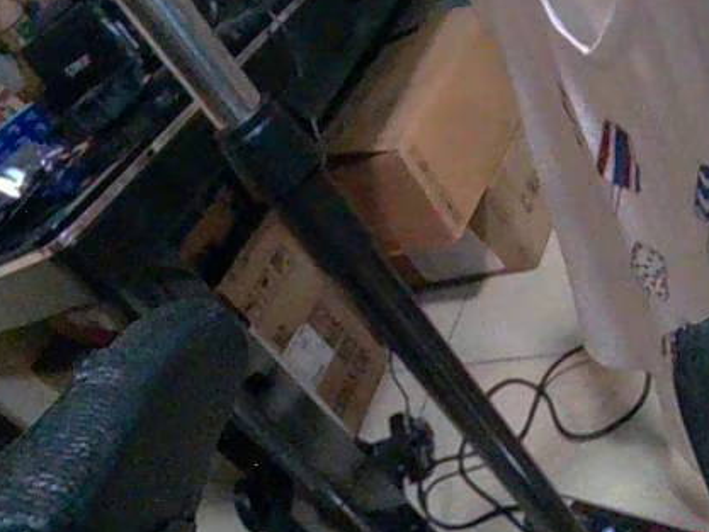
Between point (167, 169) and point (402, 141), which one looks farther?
point (402, 141)

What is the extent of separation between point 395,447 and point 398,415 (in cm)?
5.2

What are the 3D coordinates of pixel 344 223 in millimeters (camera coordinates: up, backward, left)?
(18, -302, 4)

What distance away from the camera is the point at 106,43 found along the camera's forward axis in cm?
102.3

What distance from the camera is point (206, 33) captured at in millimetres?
266

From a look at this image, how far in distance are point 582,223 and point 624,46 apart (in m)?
0.253

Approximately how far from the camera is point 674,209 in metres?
0.436

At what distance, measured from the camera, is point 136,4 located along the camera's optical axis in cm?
25.3

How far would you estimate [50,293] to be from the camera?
0.651m

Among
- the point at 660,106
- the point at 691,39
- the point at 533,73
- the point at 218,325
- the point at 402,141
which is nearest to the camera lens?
the point at 218,325

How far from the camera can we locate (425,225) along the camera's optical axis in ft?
3.831

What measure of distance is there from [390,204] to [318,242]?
879 millimetres

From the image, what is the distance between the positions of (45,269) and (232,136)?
41.5 centimetres

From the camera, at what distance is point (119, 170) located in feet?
2.200

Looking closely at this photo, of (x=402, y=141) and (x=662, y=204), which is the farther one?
(x=402, y=141)

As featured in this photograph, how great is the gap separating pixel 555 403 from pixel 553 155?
1.901 feet

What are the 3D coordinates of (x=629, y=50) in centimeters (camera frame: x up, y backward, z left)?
(12.2, -38.5, -15.5)

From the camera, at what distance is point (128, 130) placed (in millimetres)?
782

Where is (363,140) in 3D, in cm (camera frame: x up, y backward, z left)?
(20.5, -115.0, -1.5)

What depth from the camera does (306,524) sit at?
33.37 inches

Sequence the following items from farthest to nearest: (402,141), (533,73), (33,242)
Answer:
(402,141) > (33,242) > (533,73)

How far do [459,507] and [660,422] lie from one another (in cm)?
31.9

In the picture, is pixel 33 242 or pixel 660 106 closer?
pixel 660 106
